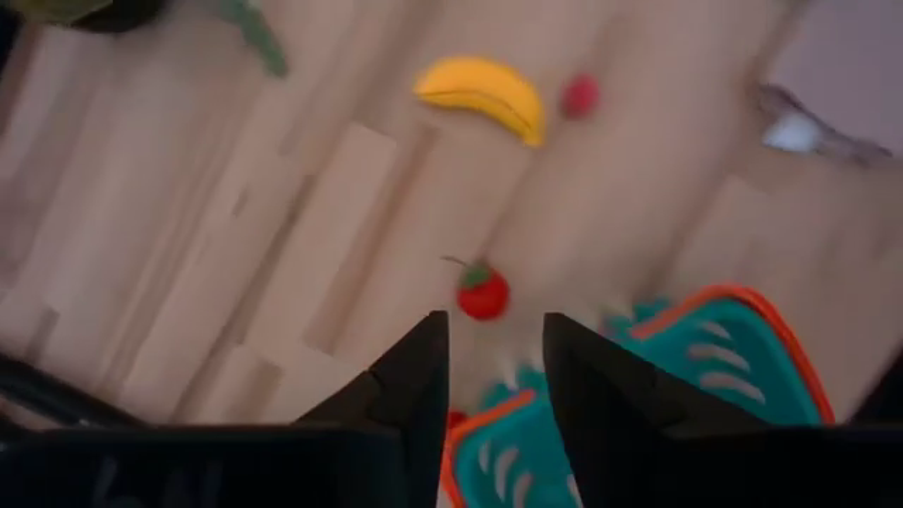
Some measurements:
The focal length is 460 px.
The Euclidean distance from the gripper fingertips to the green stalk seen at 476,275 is 22.8 cm.
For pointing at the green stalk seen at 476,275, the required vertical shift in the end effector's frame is down.
